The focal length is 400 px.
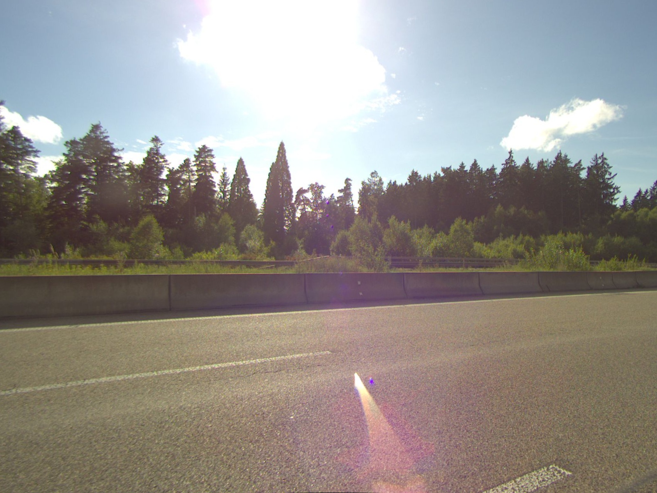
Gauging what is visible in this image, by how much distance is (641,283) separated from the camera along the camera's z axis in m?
20.2

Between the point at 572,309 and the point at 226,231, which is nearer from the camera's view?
the point at 572,309

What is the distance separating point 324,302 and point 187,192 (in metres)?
72.8

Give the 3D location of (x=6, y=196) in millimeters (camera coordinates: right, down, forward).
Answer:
(-46467, -6910, 59465)

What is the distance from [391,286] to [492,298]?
3.23m

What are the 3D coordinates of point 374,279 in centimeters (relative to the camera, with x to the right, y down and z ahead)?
(142, 98, 1244)

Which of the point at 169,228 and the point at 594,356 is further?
the point at 169,228

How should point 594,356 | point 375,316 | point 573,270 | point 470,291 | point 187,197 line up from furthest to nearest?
point 187,197 > point 573,270 > point 470,291 > point 375,316 > point 594,356

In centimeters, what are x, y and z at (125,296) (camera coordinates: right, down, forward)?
(-451, 107, 910)

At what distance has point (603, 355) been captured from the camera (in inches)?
235

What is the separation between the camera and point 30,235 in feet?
166

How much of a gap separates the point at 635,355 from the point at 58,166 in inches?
3049

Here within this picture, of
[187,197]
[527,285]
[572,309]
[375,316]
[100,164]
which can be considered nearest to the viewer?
[375,316]

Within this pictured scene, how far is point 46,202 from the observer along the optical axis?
64.0 metres

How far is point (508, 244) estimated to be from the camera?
74.9 metres

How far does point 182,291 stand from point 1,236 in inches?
2566

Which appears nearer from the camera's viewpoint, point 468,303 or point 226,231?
point 468,303

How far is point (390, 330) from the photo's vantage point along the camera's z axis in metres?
7.36

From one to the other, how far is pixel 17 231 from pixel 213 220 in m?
26.6

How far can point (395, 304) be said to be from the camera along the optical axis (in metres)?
11.0

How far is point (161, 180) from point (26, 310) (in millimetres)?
69625

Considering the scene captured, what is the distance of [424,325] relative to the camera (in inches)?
314

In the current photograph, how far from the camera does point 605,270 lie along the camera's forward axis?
19.0 m
